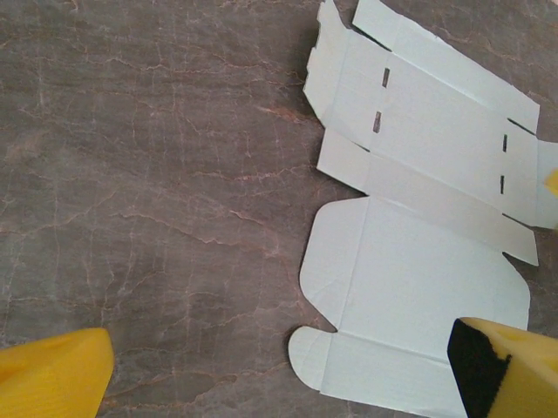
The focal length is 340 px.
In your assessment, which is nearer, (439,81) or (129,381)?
(129,381)

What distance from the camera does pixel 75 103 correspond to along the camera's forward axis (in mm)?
201

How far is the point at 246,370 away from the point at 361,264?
0.355ft

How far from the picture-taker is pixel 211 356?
0.202 metres

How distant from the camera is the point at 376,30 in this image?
0.301m

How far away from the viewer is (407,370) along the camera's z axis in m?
0.248

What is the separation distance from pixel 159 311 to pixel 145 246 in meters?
0.038

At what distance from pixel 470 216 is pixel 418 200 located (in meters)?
0.058

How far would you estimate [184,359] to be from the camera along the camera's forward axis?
0.197 meters

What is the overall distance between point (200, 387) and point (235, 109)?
17.9cm

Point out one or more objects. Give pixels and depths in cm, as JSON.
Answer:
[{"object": "paper box", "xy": [418, 218], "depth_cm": 27.8}]

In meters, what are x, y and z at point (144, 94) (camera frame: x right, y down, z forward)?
(-0.083, -0.073, 0.217)

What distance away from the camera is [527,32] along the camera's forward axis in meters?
0.386

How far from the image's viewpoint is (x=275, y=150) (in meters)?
0.243

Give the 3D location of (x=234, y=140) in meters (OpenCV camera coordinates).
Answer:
(-0.027, -0.047, 0.234)

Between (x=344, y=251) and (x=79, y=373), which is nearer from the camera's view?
(x=79, y=373)

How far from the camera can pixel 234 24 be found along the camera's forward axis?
0.250 m

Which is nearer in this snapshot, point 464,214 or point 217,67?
point 217,67
